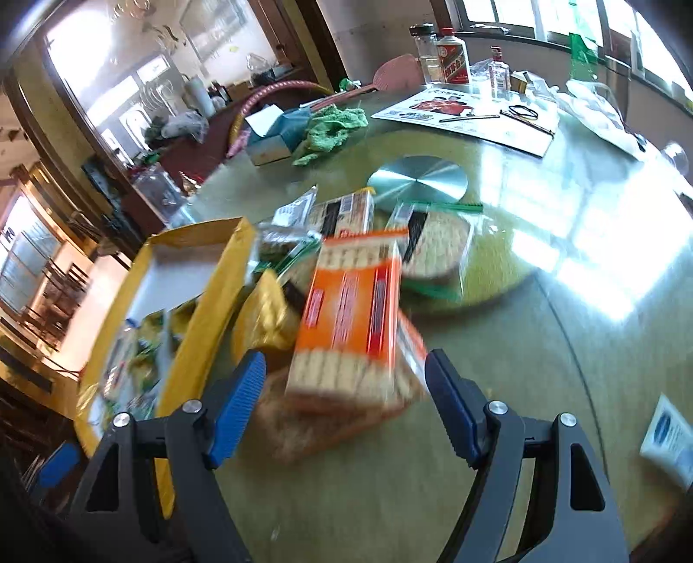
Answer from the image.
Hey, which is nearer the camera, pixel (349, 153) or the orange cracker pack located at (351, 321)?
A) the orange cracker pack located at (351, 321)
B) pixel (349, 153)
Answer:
A
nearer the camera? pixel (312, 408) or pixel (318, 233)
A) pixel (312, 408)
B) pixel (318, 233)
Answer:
A
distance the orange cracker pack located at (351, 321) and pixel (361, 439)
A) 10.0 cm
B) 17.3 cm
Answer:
A
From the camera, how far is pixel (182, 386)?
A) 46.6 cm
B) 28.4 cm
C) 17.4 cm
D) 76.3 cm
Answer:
C
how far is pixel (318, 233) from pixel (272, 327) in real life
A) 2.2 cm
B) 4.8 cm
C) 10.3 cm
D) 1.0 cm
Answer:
C
